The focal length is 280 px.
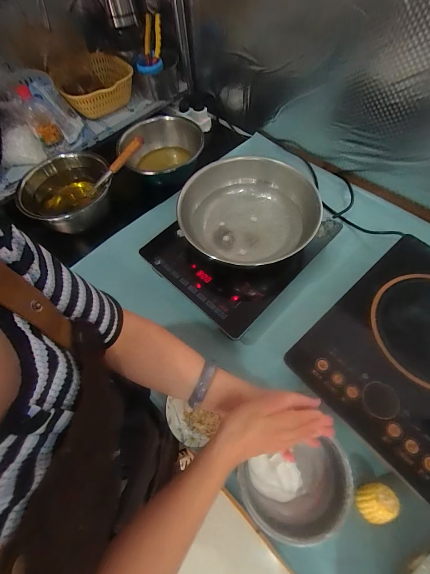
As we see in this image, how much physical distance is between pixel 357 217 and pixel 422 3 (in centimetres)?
41.0

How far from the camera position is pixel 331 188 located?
842 millimetres

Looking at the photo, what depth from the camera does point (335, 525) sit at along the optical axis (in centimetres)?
42.2

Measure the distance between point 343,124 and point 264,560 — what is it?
1444mm

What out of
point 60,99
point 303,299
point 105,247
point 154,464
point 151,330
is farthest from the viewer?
point 60,99

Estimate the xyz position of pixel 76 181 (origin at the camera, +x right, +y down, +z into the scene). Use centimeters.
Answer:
(-41.5, -31.5, 84.1)

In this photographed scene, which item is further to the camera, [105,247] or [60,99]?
[60,99]

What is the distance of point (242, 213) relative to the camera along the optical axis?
0.693 metres

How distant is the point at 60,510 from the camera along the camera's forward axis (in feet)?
0.719

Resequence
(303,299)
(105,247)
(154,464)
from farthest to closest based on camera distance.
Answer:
1. (105,247)
2. (303,299)
3. (154,464)

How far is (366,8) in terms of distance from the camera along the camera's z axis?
574mm

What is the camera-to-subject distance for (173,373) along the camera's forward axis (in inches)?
15.29

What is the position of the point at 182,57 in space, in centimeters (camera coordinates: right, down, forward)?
(-11.6, -81.4, 100.0)

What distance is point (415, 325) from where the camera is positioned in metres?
0.546

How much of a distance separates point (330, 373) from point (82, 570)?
429mm

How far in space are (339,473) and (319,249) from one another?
460mm

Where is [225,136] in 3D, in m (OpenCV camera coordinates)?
(0.040, -0.565, 1.055)

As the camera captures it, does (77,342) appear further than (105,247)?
No

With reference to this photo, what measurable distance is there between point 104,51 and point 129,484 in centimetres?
120.1

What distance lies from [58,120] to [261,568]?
5.273ft

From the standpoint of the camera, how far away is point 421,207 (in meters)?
0.757

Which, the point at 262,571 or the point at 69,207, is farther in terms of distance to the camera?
the point at 262,571

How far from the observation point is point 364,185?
32.27 inches
